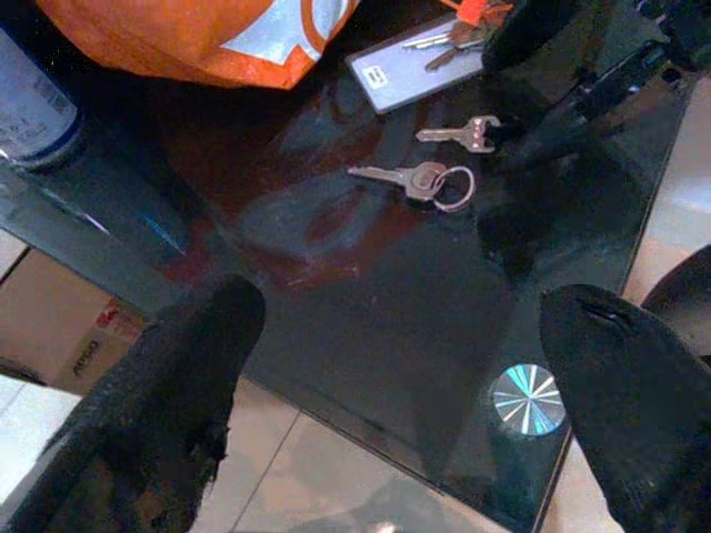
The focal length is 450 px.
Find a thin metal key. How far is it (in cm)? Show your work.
Position in the image: (470, 136)
Edges: (417, 134), (484, 134)
Size in the image = 484 - 417 = 67 px
True size ≈ 3.7 cm
Distance from the camera = focal length · true size / size in the image = 450 · 3.7 / 67 = 24.9 cm
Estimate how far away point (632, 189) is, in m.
0.220
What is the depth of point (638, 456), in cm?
6.7
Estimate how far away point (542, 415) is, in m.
0.185
